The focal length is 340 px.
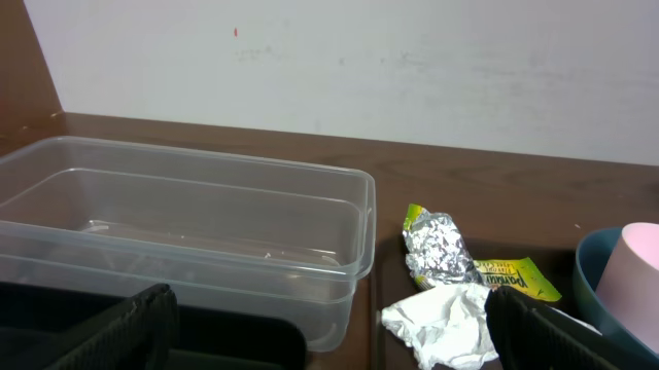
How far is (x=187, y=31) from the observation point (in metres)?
0.532

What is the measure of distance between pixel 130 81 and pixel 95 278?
0.468 m

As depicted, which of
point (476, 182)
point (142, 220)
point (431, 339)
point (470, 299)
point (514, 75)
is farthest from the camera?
point (514, 75)

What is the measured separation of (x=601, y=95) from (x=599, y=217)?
233mm

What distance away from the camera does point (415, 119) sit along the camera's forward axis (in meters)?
0.581

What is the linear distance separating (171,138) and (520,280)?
54.4cm

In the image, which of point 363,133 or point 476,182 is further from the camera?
point 363,133

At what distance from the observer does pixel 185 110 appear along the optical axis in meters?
0.601

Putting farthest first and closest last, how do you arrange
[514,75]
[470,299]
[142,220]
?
[514,75] > [142,220] > [470,299]

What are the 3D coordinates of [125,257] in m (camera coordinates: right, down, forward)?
(-0.140, 0.049, 0.224)

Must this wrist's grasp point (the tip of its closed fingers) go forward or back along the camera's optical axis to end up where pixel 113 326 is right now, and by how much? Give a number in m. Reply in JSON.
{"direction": "back", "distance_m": 0.023}

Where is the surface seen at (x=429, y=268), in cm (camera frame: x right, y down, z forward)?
(9.1, 7.8, 31.1)

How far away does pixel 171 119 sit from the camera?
61.4 centimetres

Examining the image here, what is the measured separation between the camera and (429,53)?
52.6 cm

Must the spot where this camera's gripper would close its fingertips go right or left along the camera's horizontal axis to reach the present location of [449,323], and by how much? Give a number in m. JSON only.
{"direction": "right", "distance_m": 0.094}

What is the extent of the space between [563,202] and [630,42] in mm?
272

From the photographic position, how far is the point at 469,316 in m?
0.269

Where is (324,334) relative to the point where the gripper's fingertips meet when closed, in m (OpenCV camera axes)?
(-0.004, 0.076, 0.150)

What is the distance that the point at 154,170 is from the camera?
336mm

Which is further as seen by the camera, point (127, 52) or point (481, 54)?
point (127, 52)

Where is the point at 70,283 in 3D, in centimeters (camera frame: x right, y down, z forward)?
(-19.1, 7.1, 24.2)

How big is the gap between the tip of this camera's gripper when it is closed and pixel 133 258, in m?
0.184

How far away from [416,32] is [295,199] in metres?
0.350

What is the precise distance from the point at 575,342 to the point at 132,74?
0.686 m

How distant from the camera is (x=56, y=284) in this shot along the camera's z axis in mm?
245

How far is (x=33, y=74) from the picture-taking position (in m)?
0.576
